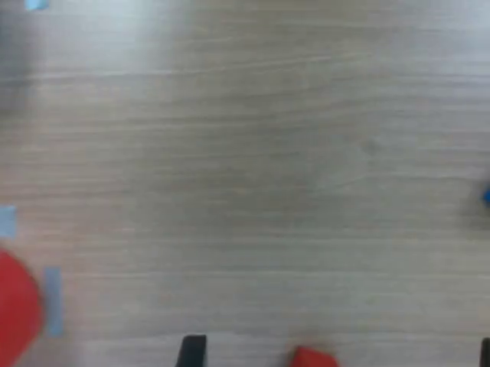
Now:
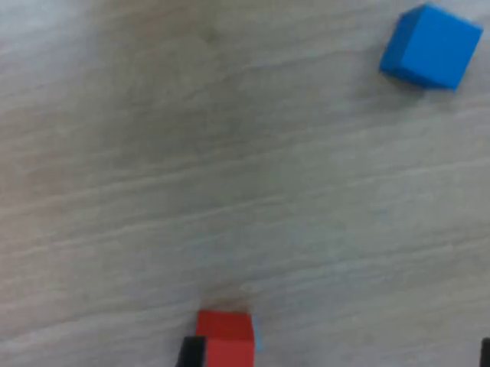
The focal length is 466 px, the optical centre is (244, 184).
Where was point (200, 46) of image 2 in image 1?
[358, 151]
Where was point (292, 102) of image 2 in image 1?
[413, 207]
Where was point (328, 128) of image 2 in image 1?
[433, 232]
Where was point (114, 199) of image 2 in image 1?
[260, 247]
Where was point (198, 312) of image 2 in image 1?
[296, 347]
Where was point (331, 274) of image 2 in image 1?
[405, 340]
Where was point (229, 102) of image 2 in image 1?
[367, 196]
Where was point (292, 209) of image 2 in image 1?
[390, 286]
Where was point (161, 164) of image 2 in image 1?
[303, 230]
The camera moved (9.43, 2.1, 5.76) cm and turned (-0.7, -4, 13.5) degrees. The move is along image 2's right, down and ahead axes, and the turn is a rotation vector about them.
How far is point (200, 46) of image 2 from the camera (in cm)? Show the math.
In image 1: (358, 151)
Lens distortion: small
Without the rotation = (358, 151) rotated by (0.7, 4, -13.5) degrees = (381, 115)
Shift in x = 381 − 200 = 181 px
Pixels from centre = 381 − 244 = 137 px
Depth = (focal length × move right − pixels from centre × move ahead) ÷ shift = (466 × 9.43 − 137 × 5.76) ÷ 181 = (4394.38 − 789.12) ÷ 181 = 3605.26 ÷ 181 = 19.9 cm
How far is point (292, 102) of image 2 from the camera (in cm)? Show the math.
In image 1: (413, 207)
Lens distortion: small
Without the rotation = (413, 207) rotated by (0.7, 4, -13.5) degrees = (451, 157)
Shift in x = 451 − 292 = 159 px
Pixels from centre = 451 − 244 = 207 px
Depth = (focal length × move right − pixels from centre × move ahead) ÷ shift = (466 × 9.43 − 207 × 5.76) ÷ 159 = (4394.38 − 1192.32) ÷ 159 = 3202.06 ÷ 159 = 20.1 cm
